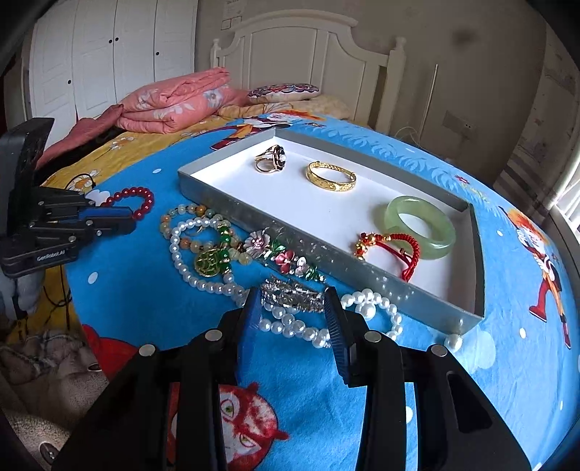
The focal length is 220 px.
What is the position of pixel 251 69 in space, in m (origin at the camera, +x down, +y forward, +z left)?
(-1.235, 1.259, 0.295)

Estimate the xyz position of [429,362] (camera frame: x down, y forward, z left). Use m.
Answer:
(0.045, 0.061, -0.051)

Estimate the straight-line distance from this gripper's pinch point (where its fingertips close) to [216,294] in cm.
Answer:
5.4

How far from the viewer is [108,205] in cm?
20.5

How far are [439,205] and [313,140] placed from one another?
0.187 m

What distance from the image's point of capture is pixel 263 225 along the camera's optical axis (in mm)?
164

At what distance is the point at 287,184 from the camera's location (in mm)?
241

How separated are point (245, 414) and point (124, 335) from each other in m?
0.095

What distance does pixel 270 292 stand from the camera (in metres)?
0.141

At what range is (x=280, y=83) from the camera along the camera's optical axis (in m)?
1.204

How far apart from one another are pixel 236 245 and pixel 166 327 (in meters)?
0.080

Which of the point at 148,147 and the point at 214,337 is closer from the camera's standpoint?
the point at 214,337

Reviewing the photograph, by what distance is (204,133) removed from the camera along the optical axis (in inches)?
14.68

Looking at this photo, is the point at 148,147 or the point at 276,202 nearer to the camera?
the point at 276,202

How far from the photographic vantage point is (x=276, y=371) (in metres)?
0.110

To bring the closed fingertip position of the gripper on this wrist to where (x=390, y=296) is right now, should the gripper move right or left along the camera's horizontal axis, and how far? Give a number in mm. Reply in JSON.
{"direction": "right", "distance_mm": 65}

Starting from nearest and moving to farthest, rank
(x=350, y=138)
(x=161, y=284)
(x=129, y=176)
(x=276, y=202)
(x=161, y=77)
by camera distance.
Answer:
(x=161, y=284)
(x=276, y=202)
(x=129, y=176)
(x=350, y=138)
(x=161, y=77)

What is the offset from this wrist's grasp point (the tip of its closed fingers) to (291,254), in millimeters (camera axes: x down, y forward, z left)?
(-26, 31, 1)

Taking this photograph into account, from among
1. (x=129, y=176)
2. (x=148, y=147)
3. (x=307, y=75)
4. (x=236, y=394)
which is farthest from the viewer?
(x=307, y=75)

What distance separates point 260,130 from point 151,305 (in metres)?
0.361

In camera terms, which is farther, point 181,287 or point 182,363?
point 181,287

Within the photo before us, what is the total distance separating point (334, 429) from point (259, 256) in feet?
0.403

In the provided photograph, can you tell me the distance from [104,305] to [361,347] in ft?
0.583

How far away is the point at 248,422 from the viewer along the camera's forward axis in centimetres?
8.7

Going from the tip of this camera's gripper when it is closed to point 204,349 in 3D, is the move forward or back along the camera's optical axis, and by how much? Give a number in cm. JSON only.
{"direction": "back", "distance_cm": 6.0}

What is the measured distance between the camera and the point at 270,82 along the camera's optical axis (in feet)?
4.075

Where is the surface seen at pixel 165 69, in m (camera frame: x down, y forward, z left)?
(-1.604, 1.382, 1.191)
